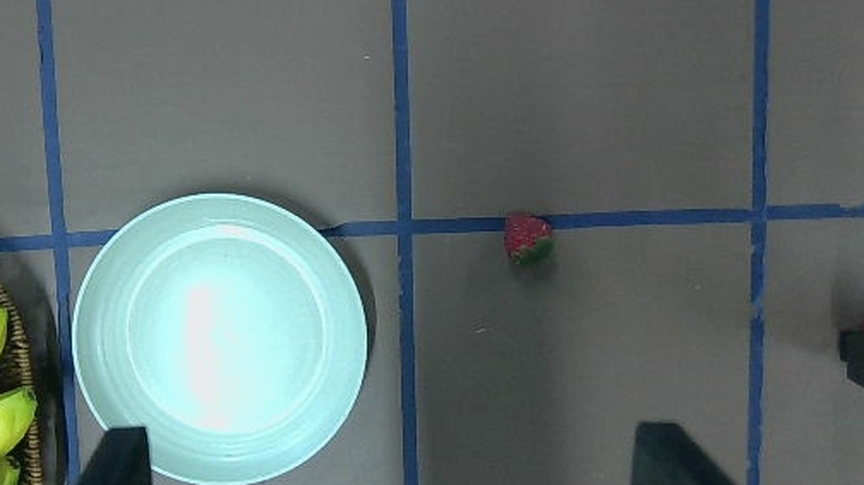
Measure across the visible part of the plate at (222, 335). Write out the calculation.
Physical span ≈ 19.8 cm
Opposite edges: (106, 243), (335, 432)
Apparent span = √((335 - 106)² + (432 - 243)²) = 297 px
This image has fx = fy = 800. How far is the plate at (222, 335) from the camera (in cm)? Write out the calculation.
Distance = focal length × physical span / apparent span = 800 × 19.8 / 297 = 53.3 cm
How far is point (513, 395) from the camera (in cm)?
55.7
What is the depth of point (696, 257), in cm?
54.5
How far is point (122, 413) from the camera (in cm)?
54.7
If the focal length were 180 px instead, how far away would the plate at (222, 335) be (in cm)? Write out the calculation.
Distance = focal length × physical span / apparent span = 180 × 19.8 / 297 = 12.0 cm
